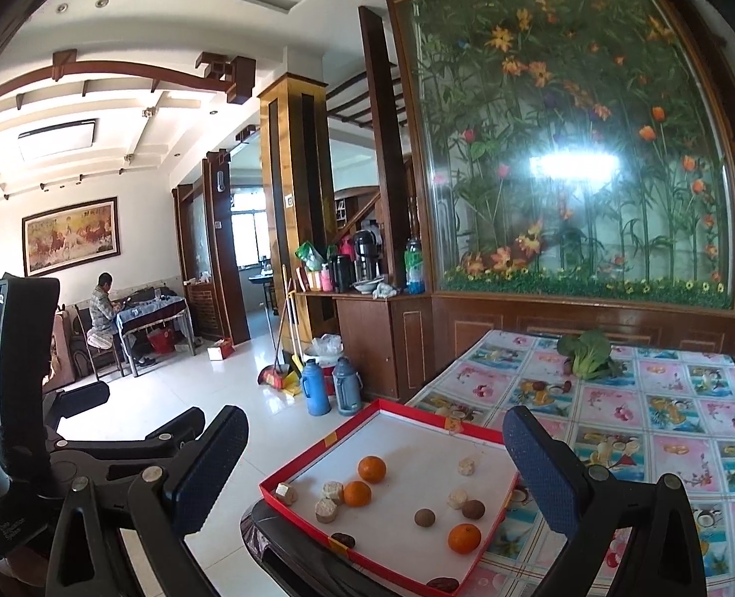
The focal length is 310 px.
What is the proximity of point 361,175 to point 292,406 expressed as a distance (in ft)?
16.620

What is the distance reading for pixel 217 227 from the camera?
3417 millimetres

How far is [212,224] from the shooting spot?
3.399 m

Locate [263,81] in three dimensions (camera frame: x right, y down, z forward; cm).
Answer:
(-94.2, -198.1, 216.0)

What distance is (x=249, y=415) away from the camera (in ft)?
6.330

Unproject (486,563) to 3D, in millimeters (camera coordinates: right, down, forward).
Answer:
(117, 262, 201)

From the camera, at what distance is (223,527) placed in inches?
36.67

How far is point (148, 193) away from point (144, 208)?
263 mm

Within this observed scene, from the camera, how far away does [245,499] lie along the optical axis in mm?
1128

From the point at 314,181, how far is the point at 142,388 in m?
2.581

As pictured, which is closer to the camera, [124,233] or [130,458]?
[130,458]

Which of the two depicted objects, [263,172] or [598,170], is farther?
[263,172]

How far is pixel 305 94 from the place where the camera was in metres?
2.137

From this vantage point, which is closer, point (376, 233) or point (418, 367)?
point (418, 367)

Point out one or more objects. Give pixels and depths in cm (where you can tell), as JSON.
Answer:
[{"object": "red tray", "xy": [299, 471], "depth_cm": 36.0}, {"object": "tabletop", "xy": [678, 429]}]

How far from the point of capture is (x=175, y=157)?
3.668 m

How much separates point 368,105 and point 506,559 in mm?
4407

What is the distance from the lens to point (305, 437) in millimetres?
1640
